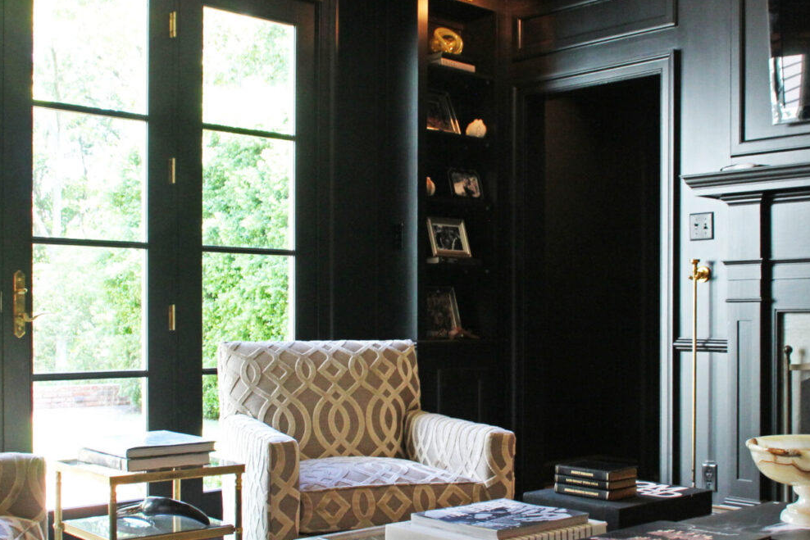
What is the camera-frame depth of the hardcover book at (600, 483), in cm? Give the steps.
Edges: (554, 481), (636, 484)
True span across the view ~ 17.0 cm
Apparent span = sqrt((636 - 554)**2 + (484 - 481)**2) = 82 px
Focal length ~ 1010 px
Distance from the camera = focal length * true span / apparent span = 1010 * 17.0 / 82 = 209.4 cm
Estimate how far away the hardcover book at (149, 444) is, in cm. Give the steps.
Edges: (82, 450), (213, 440)
True span across the view ~ 34.9 cm
Apparent span = sqrt((213 - 82)**2 + (450 - 440)**2) = 131 px
Distance from the camera = focal length * true span / apparent span = 1010 * 34.9 / 131 = 269.1 cm
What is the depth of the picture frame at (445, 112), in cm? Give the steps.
Edges: (443, 91), (443, 131)
True span across the view ~ 18.8 cm
Apparent span = 131 - 91 = 40 px
Distance from the camera = focal length * true span / apparent span = 1010 * 18.8 / 40 = 474.7 cm
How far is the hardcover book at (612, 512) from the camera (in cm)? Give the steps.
Edges: (525, 501), (707, 489)
True span across the view ~ 37.8 cm
Apparent span = sqrt((707 - 525)**2 + (501 - 489)**2) = 182 px
Distance from the camera = focal length * true span / apparent span = 1010 * 37.8 / 182 = 209.8 cm
